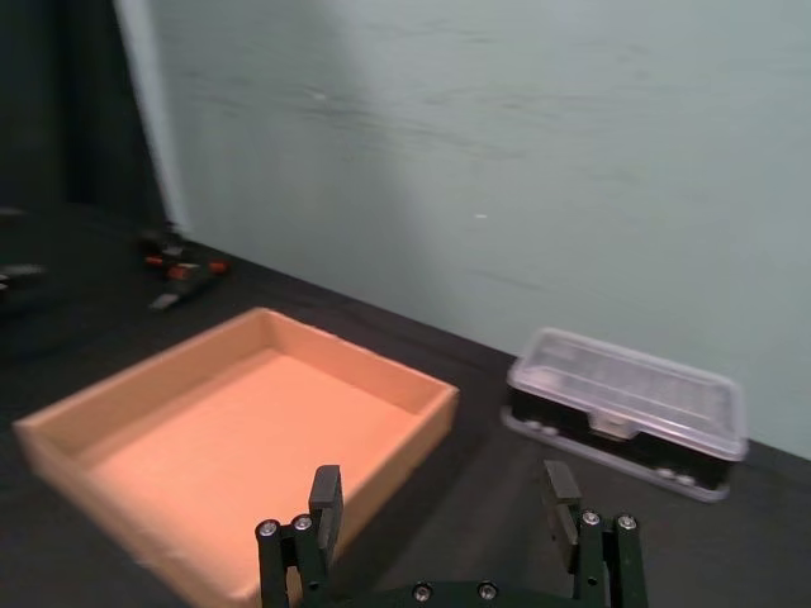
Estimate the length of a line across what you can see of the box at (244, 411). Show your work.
True size ≈ 20.8 cm
Edge pixels: (126, 547), (317, 330)
Size in pixels = √((317 - 126)² + (547 - 330)²) = 289 px
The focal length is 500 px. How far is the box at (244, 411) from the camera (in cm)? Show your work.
Depth = focal length × true size / size in pixels = 500 × 20.8 / 289 = 36.0 cm
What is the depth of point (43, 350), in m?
0.45
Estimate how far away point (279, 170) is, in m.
0.96
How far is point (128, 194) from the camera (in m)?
1.03
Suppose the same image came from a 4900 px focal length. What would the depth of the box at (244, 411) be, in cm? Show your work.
Depth = focal length × true size / size in pixels = 4900 × 20.8 / 289 = 352.7 cm
